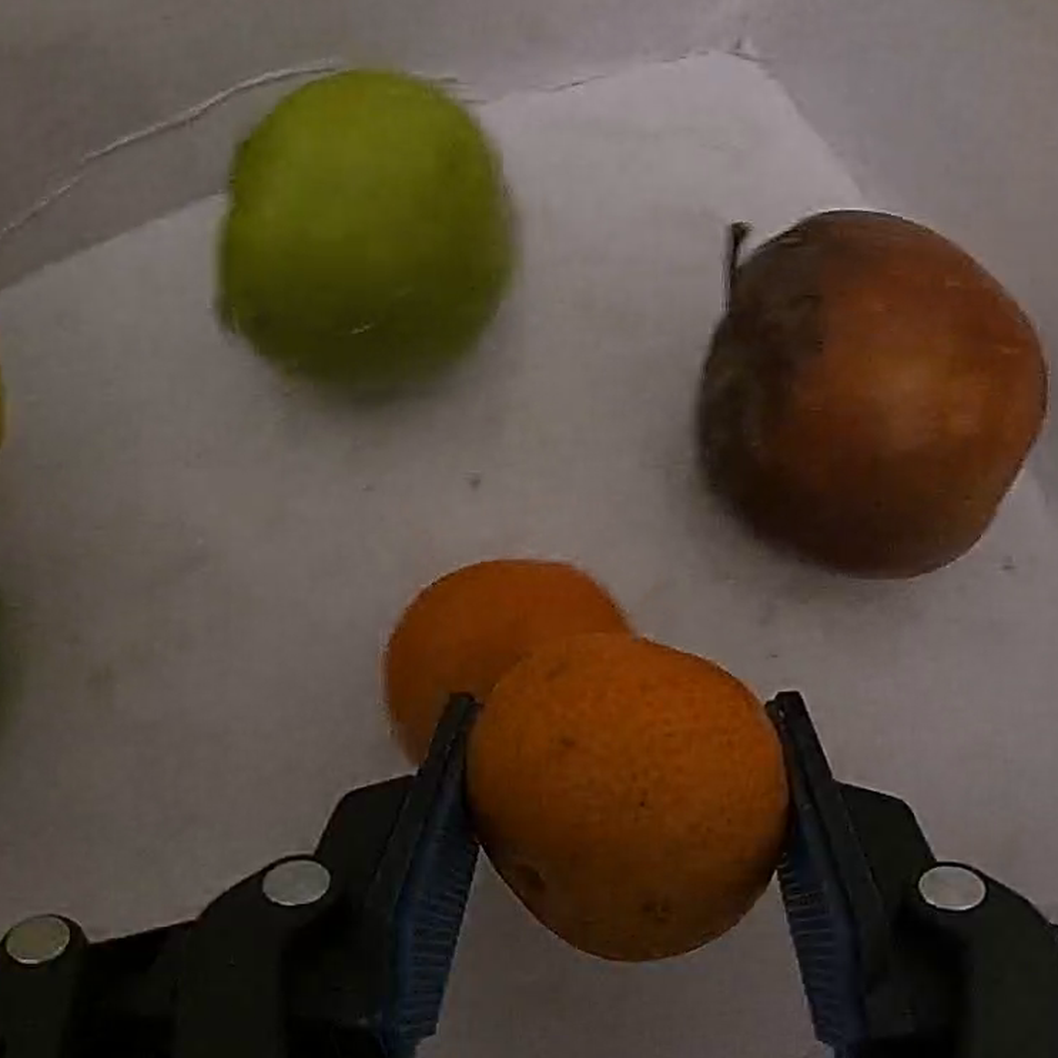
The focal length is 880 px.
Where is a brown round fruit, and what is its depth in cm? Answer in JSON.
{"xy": [874, 378], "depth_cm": 13.0}
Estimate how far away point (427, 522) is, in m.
0.176
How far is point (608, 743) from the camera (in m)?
0.092
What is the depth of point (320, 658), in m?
0.165
